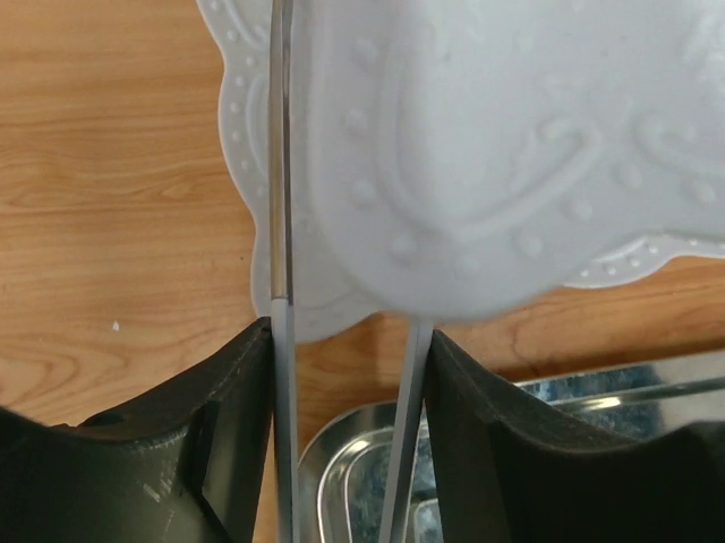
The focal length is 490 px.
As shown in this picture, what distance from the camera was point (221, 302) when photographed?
182 millimetres

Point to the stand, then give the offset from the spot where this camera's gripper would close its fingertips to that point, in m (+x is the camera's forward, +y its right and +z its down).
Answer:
(545, 148), offset (0.023, 0.067, -0.063)

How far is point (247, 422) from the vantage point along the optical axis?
101mm

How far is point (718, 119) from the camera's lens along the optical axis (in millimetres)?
179

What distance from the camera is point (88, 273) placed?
178 mm

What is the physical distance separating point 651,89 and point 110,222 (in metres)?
0.203

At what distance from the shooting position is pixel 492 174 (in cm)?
17.0

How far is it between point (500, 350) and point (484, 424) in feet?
0.389

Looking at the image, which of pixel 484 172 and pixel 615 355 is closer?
pixel 484 172

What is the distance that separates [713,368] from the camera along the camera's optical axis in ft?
0.615

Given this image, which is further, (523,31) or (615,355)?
(615,355)

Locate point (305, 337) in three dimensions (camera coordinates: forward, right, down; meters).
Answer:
(0.184, -0.022, 0.025)

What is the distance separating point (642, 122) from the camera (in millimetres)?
177

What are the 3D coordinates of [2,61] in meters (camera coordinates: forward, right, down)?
(0.173, -0.130, -0.076)

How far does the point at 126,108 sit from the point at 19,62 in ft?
0.134

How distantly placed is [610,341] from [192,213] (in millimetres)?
169

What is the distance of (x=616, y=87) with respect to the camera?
6.93 inches
